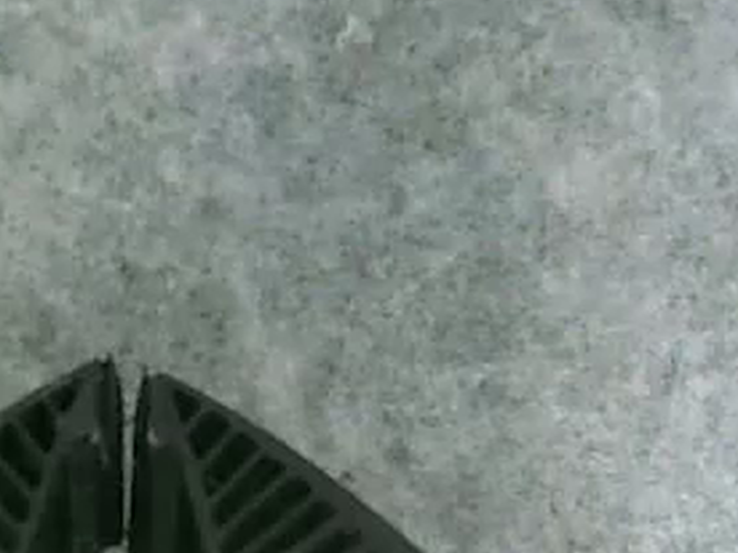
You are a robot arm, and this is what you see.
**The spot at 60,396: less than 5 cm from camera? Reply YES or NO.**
NO

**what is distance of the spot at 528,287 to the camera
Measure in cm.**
14.4

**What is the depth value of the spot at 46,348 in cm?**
12.6

